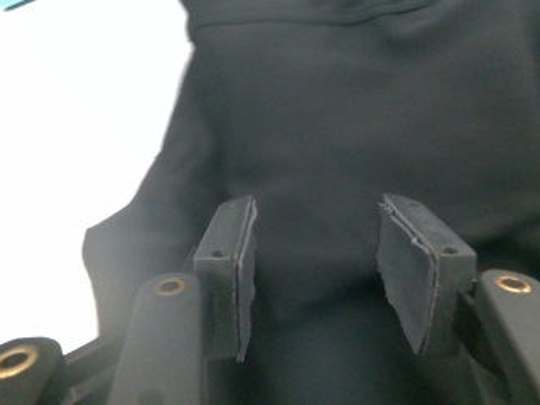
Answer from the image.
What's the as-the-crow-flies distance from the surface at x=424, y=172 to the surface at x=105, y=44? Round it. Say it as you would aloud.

Eight inches

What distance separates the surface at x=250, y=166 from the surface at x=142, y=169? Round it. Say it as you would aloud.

Two inches

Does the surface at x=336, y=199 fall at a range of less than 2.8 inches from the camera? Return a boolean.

False

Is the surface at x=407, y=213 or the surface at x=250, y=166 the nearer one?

The surface at x=407, y=213

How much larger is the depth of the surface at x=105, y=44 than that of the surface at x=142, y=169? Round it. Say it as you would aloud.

Two inches

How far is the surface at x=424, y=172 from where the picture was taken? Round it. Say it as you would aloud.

Six inches

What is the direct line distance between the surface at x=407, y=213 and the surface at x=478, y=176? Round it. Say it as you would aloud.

Three inches

